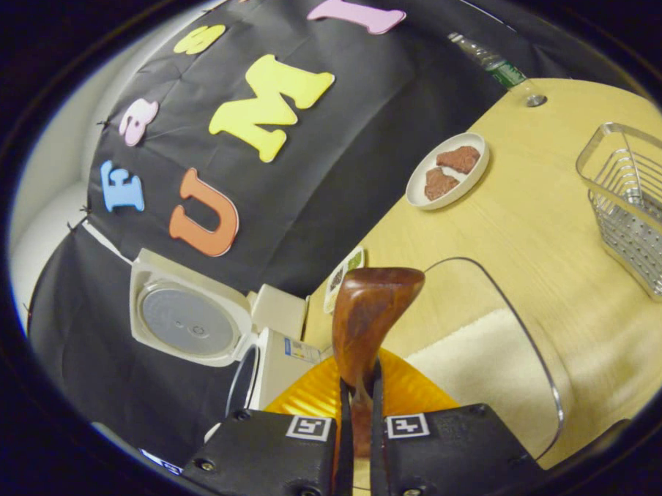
Query: What is the range offset of the cooker seen at x=274, y=356 behind the brown wooden spoon seen at x=370, y=316 (m)? Just the number.
Result: 0.177
Query: From where the camera stands, is the spot at pixel x=239, y=264 or the spot at pixel x=305, y=395 closer?
Result: spot at pixel x=305, y=395
Query: Estimate the distance between the camera and the spot at pixel x=388, y=303. Answer in m. Just the number.
Result: 0.076
Query: Are the camera and the spot at pixel x=476, y=349 more than 0.3 m apart?
Result: No.
Query: how far away is the spot at pixel x=434, y=314 from the camera in this shot
Answer in m. Just the number.
Result: 0.269
